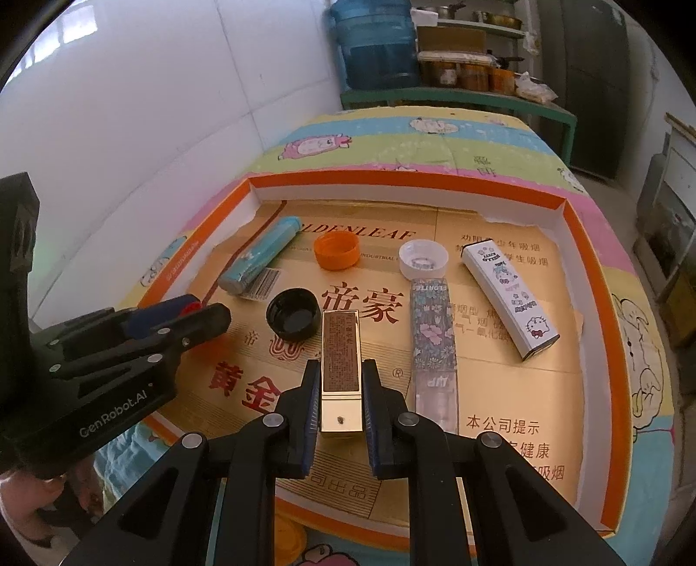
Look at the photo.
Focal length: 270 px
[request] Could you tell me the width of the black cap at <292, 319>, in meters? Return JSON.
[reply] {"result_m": 0.030}
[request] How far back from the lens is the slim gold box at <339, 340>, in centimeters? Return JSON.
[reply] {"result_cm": 12.3}
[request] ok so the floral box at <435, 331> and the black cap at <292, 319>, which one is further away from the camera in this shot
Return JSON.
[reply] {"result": "black cap"}
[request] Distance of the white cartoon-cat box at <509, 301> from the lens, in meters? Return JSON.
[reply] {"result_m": 0.127}
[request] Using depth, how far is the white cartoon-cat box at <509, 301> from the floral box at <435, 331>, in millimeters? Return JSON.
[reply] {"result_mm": 52}
